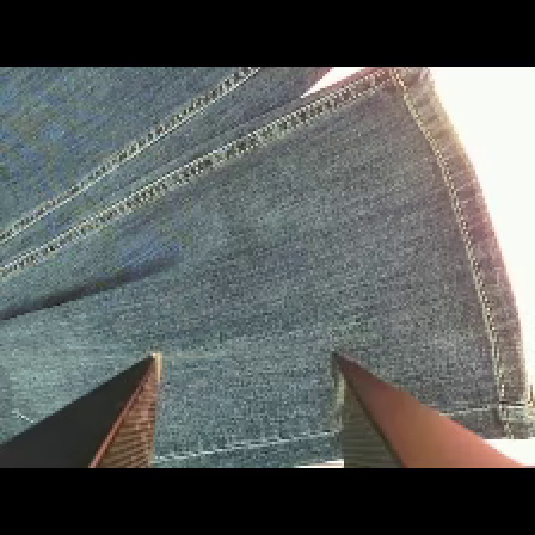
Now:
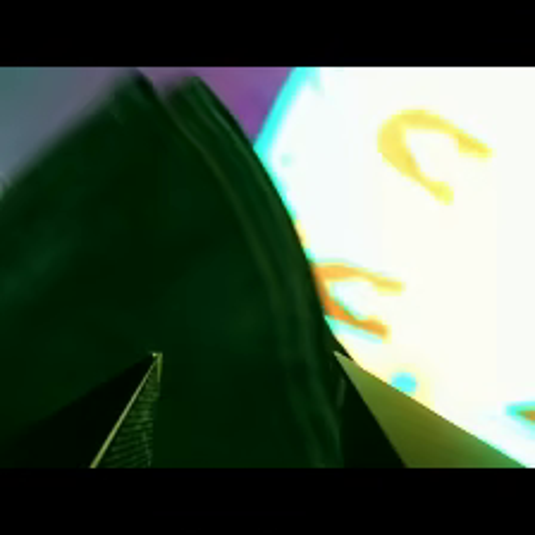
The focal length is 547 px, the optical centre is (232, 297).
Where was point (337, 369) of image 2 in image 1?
on the gripper
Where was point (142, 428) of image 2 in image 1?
on the gripper
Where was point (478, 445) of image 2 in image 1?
on the gripper
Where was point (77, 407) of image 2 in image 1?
on the gripper
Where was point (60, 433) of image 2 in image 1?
on the gripper
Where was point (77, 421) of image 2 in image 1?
on the gripper
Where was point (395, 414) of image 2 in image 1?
on the gripper
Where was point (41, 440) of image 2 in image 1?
on the gripper
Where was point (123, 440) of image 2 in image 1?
on the gripper
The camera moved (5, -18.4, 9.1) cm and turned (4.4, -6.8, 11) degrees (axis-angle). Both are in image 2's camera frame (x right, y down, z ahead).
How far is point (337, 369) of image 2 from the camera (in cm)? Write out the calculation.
Match in image 1: it moves with the camera, so can't triangulate
Depth by eye ≈ 15.9 cm
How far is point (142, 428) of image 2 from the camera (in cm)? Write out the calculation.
Match in image 1: it moves with the camera, so can't triangulate
Depth by eye ≈ 14.5 cm
